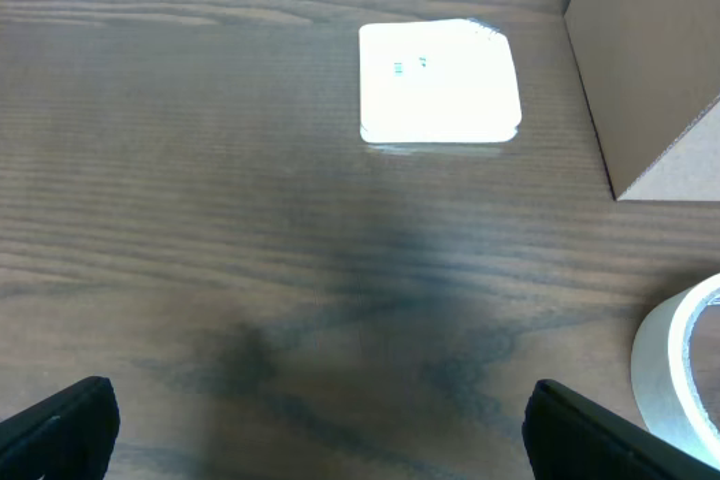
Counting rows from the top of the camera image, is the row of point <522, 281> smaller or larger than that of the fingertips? smaller
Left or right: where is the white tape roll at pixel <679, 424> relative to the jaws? right
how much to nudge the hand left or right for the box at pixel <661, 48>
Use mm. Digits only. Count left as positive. -145
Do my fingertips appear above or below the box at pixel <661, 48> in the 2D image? below
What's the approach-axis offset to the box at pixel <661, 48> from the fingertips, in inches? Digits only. 5.2
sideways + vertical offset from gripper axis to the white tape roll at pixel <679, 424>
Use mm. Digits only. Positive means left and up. -124, -47
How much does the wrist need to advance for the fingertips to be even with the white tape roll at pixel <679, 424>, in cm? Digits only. 3.7
